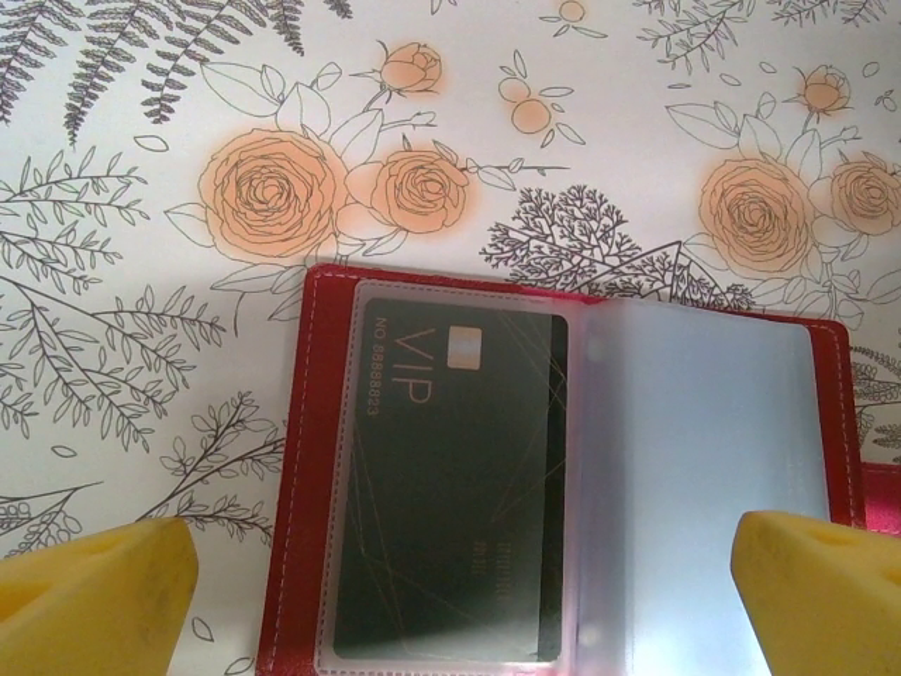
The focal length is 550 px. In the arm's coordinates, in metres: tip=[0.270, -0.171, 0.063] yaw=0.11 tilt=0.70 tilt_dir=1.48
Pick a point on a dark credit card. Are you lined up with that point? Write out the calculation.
Dark credit card: at (452, 552)
Going straight down, the gripper lands at: (437, 518)
Gap right in the image ≈ 0.003 m
Gap up in the image ≈ -0.008 m
Image right, in the arm's axes = (cos(yaw), sin(yaw)) = (cos(0.11), sin(0.11)) = (0.994, 0.110)
Image up, in the arm's axes = (-sin(yaw), cos(yaw)) = (-0.110, 0.994)
Move = gap right · image right + gap up · image up = 0.003 · (0.994, 0.110) + (-0.008) · (-0.110, 0.994) = (0.004, -0.008) m
New position = tip + move = (0.270, -0.171) + (0.004, -0.008) = (0.274, -0.179) m
Length of the move = √(0.004² + (-0.008)²) = 0.009 m
Lined up (within 0.02 m)? 0.009 < 0.02, so yes
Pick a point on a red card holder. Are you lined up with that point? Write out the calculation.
Red card holder: at (289, 637)
Going straight down, the gripper lands at: (437, 518)
Gap right in the image ≈ -0.035 m
Gap up in the image ≈ -0.026 m
Image right, in the arm's axes = (cos(yaw), sin(yaw)) = (cos(0.11), sin(0.11)) = (0.994, 0.110)
Image up, in the arm's axes = (-sin(yaw), cos(yaw)) = (-0.110, 0.994)
Move = gap right · image right + gap up · image up = -0.035 · (0.994, 0.110) + (-0.026) · (-0.110, 0.994) = (-0.032, -0.030) m
New position = tip + move = (0.270, -0.171) + (-0.032, -0.030) = (0.238, -0.201) m
Length of the move = √((-0.032)² + (-0.030)²) = 0.044 m
Lined up (within 0.02 m)? 0.044 ≥ 0.02, so no
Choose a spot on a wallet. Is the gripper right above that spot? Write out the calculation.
Wallet: at (527, 468)
Going straight down, the gripper lands at: (437, 518)
Gap right in the image ≈ 0.022 m
Gap up in the image ≈ 0.012 m
Image right, in the arm's axes = (cos(yaw), sin(yaw)) = (cos(0.11), sin(0.11)) = (0.994, 0.110)
Image up, in the arm's axes = (-sin(yaw), cos(yaw)) = (-0.110, 0.994)
Move = gap right · image right + gap up · image up = 0.022 · (0.994, 0.110) + 0.012 · (-0.110, 0.994) = (0.021, 0.014) m
New position = tip + move = (0.270, -0.171) + (0.021, 0.014) = (0.291, -0.157) m
Length of the move = √(0.021² + 0.014²) = 0.025 m
Lined up (within 0.02 m)? 0.025 ≥ 0.02, so no
